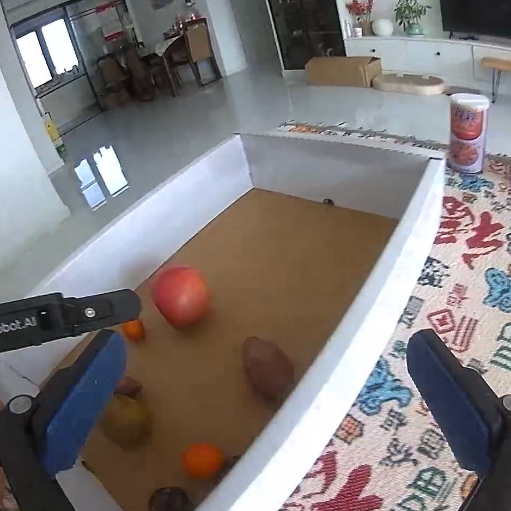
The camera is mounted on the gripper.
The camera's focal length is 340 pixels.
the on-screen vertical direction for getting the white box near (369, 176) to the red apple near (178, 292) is down
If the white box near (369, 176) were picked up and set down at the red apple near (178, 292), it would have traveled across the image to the left.
